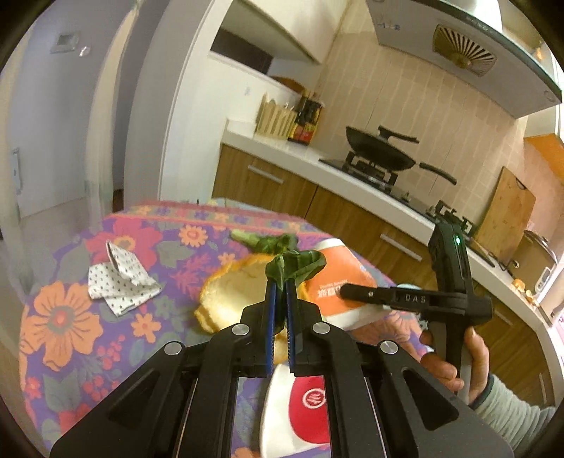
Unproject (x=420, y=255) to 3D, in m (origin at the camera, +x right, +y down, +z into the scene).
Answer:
(0.392, 0.063, 0.527)

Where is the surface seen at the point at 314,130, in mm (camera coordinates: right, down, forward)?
(172, -547, 1058)

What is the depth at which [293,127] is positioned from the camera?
3.018 ft

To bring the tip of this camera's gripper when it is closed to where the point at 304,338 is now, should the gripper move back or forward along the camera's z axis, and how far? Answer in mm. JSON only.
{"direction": "back", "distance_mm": 54}

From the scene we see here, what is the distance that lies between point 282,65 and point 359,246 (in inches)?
46.56

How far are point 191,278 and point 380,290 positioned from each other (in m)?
0.227

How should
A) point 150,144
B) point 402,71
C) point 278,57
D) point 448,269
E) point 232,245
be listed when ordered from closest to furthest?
point 448,269
point 232,245
point 150,144
point 402,71
point 278,57

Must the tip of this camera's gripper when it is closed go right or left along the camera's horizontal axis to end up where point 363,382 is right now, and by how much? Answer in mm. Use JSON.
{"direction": "right", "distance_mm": 25}

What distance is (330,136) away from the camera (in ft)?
3.575

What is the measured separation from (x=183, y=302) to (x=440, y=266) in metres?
0.302

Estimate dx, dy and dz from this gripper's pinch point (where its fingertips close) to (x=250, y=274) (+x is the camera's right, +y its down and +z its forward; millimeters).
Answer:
(-31, 6, 78)

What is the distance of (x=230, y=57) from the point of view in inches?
33.26

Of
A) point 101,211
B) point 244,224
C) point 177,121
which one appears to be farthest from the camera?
point 101,211

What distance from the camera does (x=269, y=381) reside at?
17.8 centimetres

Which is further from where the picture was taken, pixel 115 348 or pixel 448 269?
pixel 448 269

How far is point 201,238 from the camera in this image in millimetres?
332

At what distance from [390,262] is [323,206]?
0.859ft

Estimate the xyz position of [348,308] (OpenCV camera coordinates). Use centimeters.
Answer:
(7.7, 8.6, 23.3)

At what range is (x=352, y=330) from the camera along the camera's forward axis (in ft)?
0.853

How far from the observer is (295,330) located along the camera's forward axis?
80 millimetres

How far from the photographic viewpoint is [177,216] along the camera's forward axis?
0.359m

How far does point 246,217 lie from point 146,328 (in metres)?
0.293

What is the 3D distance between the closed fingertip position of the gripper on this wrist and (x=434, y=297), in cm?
14.7

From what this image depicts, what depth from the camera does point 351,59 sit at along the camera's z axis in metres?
0.871

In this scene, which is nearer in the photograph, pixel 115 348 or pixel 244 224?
pixel 115 348

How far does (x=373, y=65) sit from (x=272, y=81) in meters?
0.604

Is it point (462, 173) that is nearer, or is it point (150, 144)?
point (150, 144)
